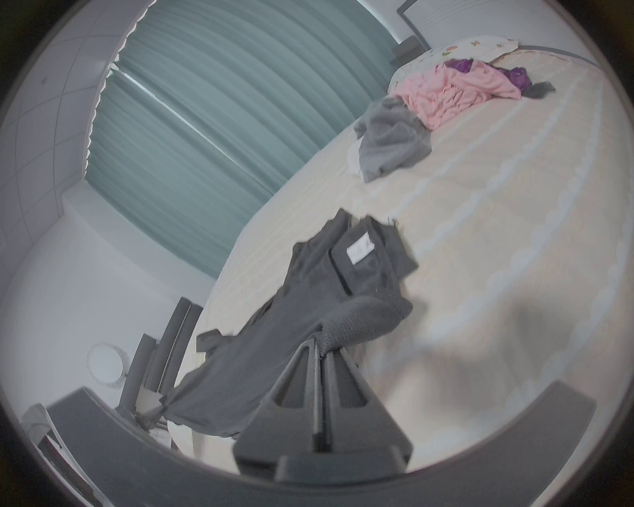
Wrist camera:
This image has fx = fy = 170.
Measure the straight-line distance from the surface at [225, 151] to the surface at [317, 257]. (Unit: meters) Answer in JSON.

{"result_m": 1.54}

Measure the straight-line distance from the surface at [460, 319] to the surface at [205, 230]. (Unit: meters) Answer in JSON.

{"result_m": 2.18}

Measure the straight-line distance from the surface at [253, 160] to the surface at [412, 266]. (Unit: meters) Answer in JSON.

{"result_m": 1.56}

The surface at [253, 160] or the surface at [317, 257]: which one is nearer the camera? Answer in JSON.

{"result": "surface at [317, 257]"}

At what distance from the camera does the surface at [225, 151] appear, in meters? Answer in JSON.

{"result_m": 1.23}

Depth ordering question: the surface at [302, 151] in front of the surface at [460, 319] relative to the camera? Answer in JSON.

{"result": false}

